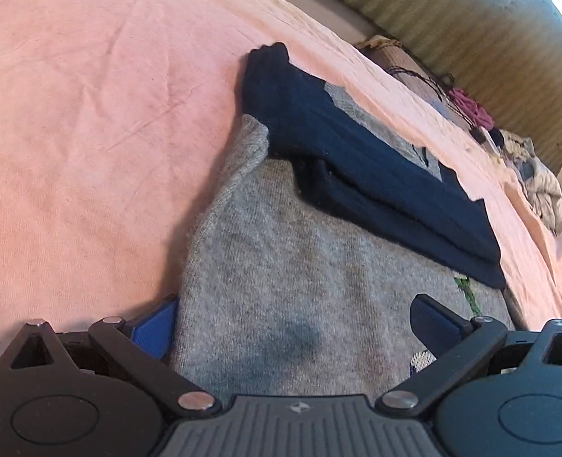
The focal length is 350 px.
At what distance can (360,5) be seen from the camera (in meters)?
1.197

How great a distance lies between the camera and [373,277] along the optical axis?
229 millimetres

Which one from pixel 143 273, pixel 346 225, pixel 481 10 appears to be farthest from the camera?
pixel 481 10

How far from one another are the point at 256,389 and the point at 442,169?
437 mm

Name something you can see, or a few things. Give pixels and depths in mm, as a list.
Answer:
- grey knit garment (304, 292): 185 mm
- padded olive headboard (466, 26): 1218 mm
- pink bed sheet (71, 91): 167 mm
- folded navy sweater (364, 171): 284 mm

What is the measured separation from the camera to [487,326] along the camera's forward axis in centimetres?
8.5

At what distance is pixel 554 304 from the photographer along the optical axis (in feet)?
1.677

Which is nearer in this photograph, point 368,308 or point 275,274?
point 275,274

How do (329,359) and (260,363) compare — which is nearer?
(260,363)

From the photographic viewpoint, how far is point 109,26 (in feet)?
0.721

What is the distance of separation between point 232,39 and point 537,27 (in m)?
1.743

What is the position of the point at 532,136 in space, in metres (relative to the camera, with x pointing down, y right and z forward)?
(-0.556, 1.534, 1.674)

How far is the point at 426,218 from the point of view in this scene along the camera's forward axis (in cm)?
31.1

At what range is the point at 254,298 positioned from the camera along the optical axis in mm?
163

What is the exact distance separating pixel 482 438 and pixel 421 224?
0.281 meters

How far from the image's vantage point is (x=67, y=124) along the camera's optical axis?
0.155 m

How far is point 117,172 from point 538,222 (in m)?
0.828

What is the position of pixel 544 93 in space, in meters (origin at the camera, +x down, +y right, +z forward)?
(-0.752, 1.476, 1.436)
